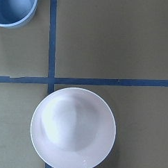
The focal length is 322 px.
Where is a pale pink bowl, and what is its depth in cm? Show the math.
Location: (73, 130)
Edges: (30, 130), (116, 130)
Size in the image = 116 - 30 = 86 px
True size ≈ 12.1 cm
Distance from the camera = focal length * true size / size in the image = 322 * 12.1 / 86 = 45.3 cm
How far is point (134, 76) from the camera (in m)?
0.48
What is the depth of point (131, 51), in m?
0.48
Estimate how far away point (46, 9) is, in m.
0.48
